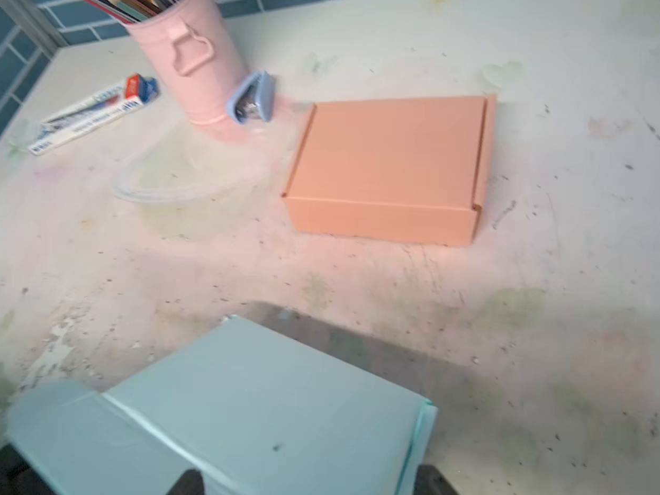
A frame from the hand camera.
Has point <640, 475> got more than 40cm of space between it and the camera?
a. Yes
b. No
b. No
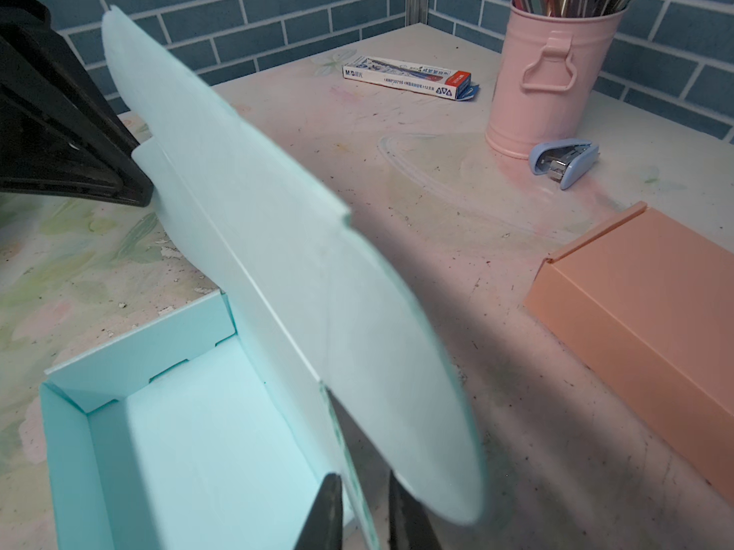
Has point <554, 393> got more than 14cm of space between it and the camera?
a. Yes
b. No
a. Yes
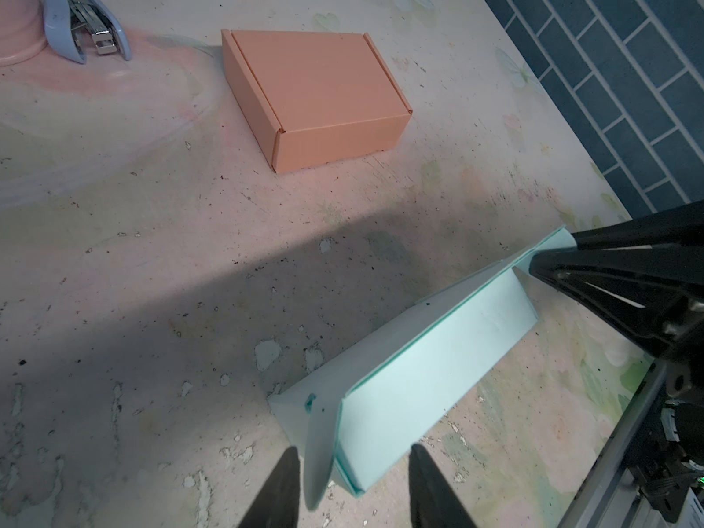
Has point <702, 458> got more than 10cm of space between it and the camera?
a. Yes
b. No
a. Yes
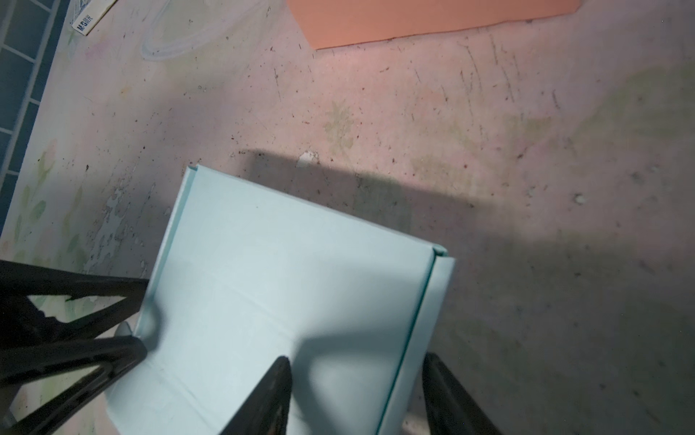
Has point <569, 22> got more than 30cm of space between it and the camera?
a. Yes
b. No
b. No
